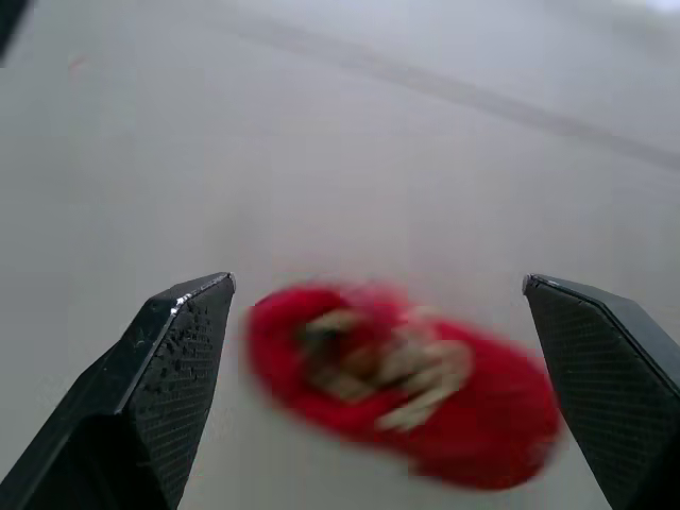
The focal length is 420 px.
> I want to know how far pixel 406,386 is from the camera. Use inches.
About 6 inches
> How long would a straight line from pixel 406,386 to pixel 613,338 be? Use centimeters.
About 10 centimeters
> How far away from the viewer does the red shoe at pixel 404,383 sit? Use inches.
About 6 inches
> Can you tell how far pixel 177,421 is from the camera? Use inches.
About 3 inches
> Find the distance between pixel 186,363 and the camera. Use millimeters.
About 73 millimeters
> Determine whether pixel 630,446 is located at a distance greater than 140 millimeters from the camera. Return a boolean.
False
